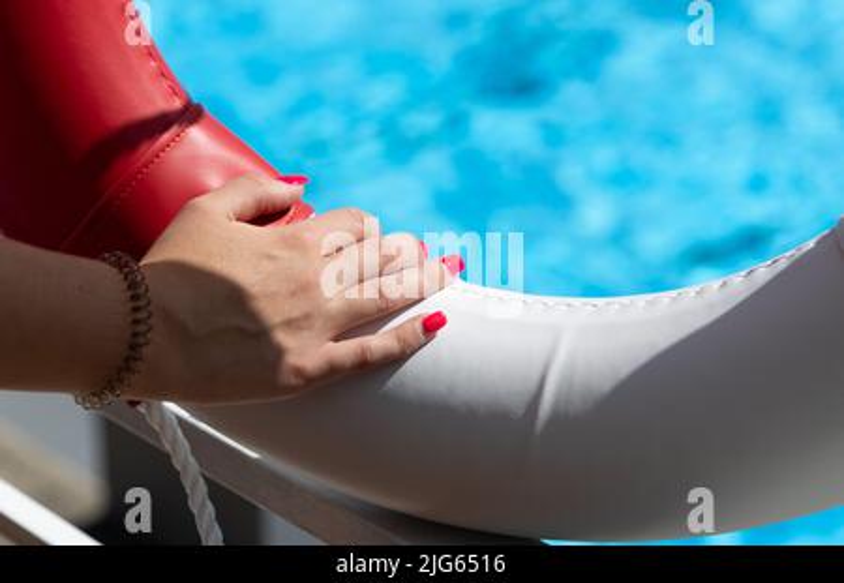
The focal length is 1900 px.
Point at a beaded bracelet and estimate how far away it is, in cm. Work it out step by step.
Position in the image: (135, 334)
Opposite edges: (109, 403), (135, 261)
Apparent size = √((135 − 109)² + (403 − 261)²) = 144 px
Real size ≈ 6.8 cm
Distance from the camera = focal length × real size ÷ apparent size = 1900 × 6.8 ÷ 144 = 89.7 cm
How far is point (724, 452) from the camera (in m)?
0.91
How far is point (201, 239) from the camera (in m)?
0.92
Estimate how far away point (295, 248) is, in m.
0.95
